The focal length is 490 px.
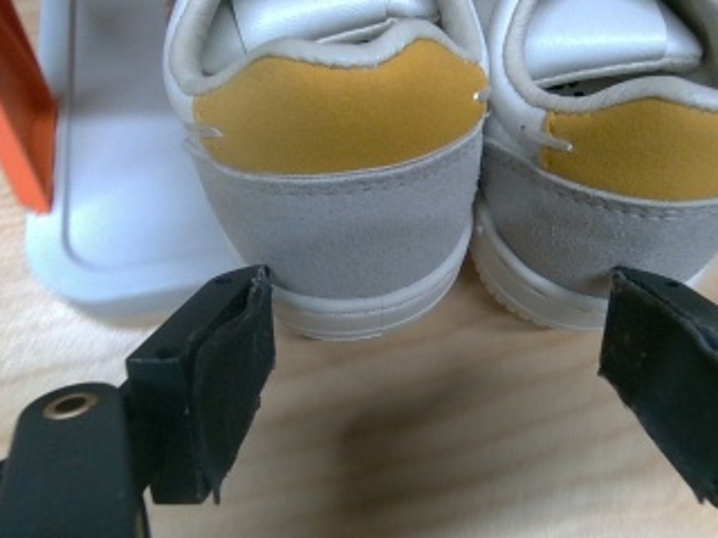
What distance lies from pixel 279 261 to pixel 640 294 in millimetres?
65

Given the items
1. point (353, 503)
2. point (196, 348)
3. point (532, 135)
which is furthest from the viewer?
point (353, 503)

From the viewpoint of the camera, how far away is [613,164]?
3.57 inches

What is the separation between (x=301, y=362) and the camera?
5.32 inches

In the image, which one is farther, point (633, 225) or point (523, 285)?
point (523, 285)

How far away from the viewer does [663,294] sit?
0.078m

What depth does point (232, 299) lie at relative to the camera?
8.2 cm

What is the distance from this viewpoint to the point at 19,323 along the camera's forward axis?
139 millimetres

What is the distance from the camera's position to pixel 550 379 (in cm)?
13.3

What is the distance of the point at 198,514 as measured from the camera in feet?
0.393

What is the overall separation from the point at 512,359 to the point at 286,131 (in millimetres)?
91

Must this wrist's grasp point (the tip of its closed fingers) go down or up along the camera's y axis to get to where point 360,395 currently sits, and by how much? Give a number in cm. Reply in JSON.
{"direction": "down", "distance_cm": 2.7}

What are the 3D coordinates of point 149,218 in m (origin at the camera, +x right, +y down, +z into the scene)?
(-0.061, -0.015, 0.146)

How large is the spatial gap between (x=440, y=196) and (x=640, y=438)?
0.295 ft

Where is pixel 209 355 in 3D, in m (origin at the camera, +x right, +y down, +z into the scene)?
(-0.021, 0.012, 0.070)

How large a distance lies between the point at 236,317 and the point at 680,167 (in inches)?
3.37

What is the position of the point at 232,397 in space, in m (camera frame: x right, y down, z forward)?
(-0.020, 0.020, 0.077)

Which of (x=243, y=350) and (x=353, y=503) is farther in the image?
(x=353, y=503)

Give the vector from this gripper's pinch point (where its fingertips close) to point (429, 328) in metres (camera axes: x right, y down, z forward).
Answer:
(0.003, 0.010, 0.027)

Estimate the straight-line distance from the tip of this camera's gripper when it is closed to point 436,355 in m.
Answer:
0.029

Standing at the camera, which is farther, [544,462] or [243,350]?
[544,462]

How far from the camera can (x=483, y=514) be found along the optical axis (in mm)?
120

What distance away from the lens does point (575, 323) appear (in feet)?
0.417

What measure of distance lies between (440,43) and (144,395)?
0.065m

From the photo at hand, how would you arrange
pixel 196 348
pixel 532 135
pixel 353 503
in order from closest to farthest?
pixel 196 348
pixel 532 135
pixel 353 503

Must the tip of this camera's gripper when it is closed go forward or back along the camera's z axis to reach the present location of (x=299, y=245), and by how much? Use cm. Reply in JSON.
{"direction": "back", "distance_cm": 2.3}
